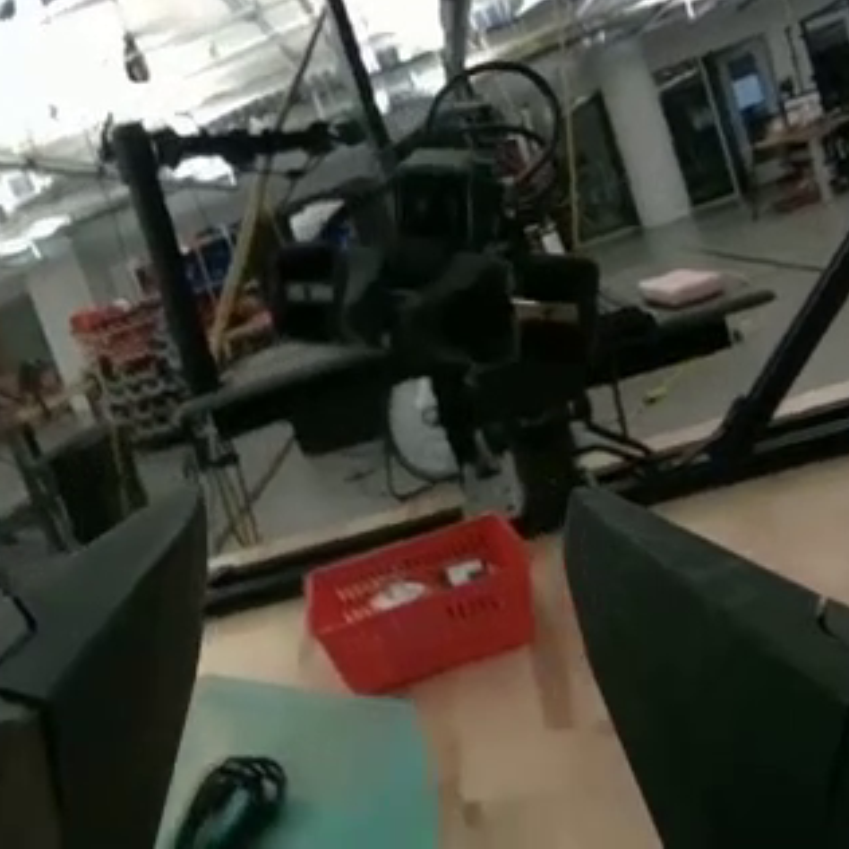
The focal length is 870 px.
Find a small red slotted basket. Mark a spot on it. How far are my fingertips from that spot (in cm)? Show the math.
Where the fingertips would meet: at (392, 526), depth ≈ 11.0 cm
Small red slotted basket: at (468, 621), depth ≈ 55.7 cm
Ahead = object depth − fingertip depth = 55.7 − 11.0 = 44.7 cm
Right of the fingertips ≈ 9.1 cm
Down from the fingertips ≈ 14.0 cm
Straight-line distance = √(ahead² + right² + down²) = √(44.7² + 9.1² + 14.0²) = 47.7 cm
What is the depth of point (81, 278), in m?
4.662
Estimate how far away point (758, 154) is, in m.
4.453
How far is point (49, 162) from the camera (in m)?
4.602
